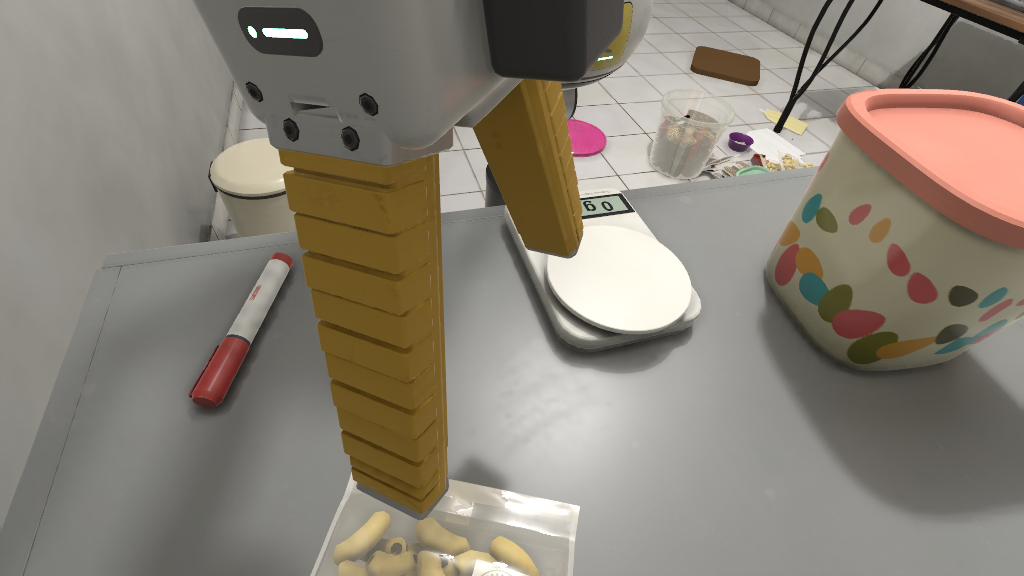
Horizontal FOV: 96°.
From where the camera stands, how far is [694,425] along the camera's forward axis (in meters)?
0.335

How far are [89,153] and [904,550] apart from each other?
123.8 centimetres

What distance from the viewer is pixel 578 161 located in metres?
2.026

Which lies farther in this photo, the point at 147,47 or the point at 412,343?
the point at 147,47

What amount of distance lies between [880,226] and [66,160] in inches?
44.10

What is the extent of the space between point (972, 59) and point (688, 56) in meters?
1.416

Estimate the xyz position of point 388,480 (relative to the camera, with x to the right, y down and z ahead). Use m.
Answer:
(-0.040, 0.062, 0.150)

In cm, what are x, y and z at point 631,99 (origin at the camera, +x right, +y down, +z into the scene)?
(63.6, -100.2, 247.7)

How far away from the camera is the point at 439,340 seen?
132 millimetres

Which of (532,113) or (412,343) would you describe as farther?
(532,113)

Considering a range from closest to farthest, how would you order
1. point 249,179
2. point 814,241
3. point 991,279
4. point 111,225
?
point 991,279, point 814,241, point 111,225, point 249,179

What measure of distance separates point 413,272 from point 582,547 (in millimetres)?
236

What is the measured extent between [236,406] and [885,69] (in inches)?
149.12

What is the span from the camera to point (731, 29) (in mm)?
3385

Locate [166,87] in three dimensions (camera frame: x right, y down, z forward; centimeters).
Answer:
(-94.5, -54.9, 127.4)

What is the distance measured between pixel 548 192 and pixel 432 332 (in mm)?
91

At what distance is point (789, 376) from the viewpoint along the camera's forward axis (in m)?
0.372

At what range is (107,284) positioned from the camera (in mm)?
373

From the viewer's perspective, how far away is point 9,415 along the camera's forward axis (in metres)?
0.584

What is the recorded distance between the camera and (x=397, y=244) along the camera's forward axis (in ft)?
0.340

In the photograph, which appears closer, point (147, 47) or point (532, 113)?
point (532, 113)

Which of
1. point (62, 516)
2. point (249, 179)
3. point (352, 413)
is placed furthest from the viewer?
point (249, 179)

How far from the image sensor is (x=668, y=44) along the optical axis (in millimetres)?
3070
